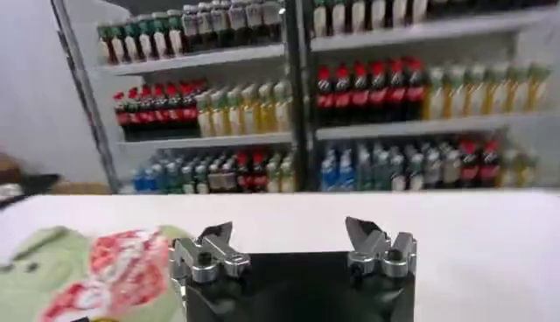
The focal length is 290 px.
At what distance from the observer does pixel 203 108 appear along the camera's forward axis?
131.0 centimetres

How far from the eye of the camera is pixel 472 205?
1.529ft

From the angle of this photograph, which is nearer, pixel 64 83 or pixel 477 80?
pixel 477 80

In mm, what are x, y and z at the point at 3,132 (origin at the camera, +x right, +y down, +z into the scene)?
(-2228, -272, 2288)

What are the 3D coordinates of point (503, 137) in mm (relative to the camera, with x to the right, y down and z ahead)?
(968, -127, 1262)

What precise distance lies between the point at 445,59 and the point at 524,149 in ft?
1.711

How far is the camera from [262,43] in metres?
1.215

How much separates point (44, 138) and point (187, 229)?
97.73 inches

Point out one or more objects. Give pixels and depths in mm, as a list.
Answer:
- cloth [80, 272]: 381 mm

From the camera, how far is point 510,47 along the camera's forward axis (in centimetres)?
130.8

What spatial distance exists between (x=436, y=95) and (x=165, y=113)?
1.162 m

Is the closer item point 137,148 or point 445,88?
point 445,88

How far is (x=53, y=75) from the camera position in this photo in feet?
6.642

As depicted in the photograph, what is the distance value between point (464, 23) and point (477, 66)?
174 millimetres

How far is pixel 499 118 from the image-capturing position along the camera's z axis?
1.082 m

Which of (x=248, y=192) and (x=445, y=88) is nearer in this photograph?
(x=445, y=88)

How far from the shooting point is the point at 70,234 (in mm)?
462

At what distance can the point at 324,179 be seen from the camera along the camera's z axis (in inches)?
50.73
